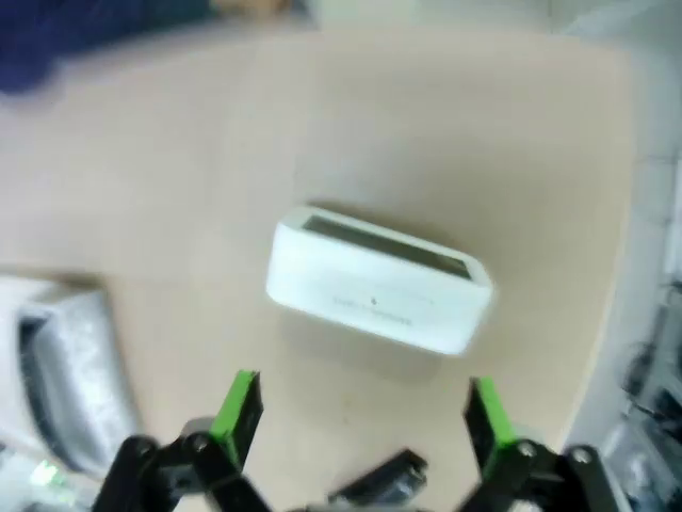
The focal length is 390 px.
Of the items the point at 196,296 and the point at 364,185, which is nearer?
the point at 364,185

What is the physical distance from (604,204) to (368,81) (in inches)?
7.91

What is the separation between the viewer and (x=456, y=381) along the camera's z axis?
30.7cm

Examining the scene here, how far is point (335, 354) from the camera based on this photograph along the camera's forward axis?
0.313 metres

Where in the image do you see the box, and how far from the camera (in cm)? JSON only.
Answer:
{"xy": [378, 280], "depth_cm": 21.5}

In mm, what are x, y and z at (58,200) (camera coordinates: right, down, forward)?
(-282, -63, 306)

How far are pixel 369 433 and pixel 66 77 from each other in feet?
1.467

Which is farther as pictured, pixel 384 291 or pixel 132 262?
pixel 132 262

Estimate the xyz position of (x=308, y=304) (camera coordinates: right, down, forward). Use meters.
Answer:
(-0.020, 0.024, 0.226)

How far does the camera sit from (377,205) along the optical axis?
271 mm

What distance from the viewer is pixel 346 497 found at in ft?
1.180

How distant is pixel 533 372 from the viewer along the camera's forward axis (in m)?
0.296

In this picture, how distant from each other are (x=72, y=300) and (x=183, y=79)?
21.4 centimetres

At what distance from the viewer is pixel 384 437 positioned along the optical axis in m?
0.335

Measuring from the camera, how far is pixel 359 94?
0.249m

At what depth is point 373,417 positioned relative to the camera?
1.078 ft

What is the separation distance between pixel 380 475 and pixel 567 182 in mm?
307
